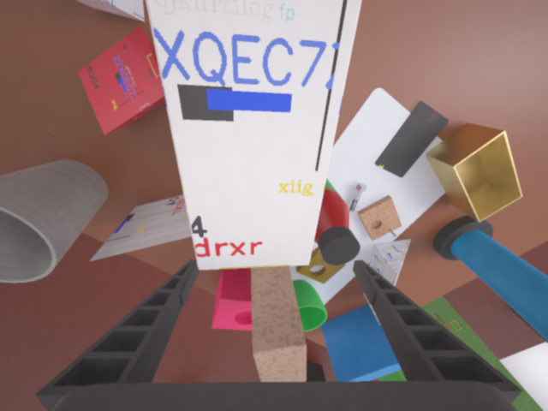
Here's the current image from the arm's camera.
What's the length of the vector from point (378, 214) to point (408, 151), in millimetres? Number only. 97
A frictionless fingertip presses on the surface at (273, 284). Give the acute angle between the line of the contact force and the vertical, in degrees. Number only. 90
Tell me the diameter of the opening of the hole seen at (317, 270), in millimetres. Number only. 29
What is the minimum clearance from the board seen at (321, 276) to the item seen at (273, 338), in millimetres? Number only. 31
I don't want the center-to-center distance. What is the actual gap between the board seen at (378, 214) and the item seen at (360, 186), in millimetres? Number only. 11
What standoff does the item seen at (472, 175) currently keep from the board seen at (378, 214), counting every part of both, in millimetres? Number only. 66
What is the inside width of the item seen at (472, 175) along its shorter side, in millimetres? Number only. 55
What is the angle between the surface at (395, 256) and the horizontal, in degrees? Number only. 90
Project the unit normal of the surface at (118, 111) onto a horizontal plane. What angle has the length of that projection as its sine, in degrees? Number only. 35
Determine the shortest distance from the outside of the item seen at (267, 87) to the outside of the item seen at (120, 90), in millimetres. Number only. 41
